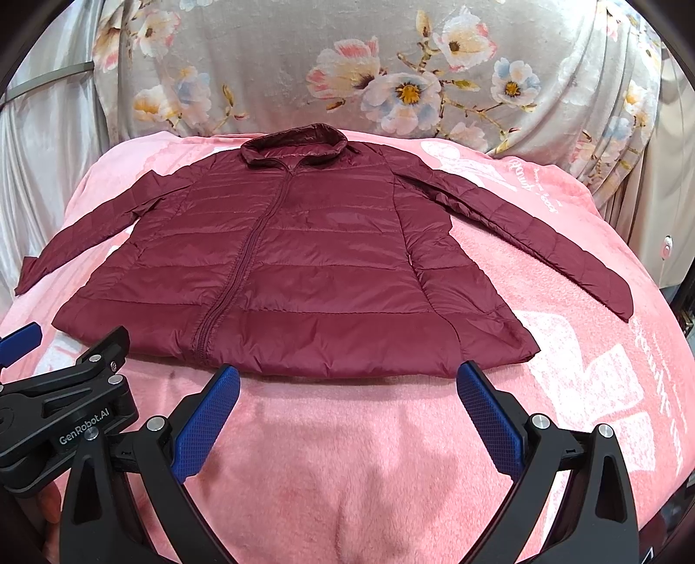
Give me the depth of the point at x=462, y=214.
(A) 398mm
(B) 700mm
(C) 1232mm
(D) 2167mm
(A)
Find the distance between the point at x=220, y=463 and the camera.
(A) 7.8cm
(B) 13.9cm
(B)
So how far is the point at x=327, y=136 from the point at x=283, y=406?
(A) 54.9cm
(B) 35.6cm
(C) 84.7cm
(A)
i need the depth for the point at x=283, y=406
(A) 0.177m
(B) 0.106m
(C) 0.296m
(A)
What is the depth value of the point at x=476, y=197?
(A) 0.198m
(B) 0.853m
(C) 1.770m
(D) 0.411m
(D)
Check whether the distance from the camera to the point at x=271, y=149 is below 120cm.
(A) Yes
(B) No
(A)
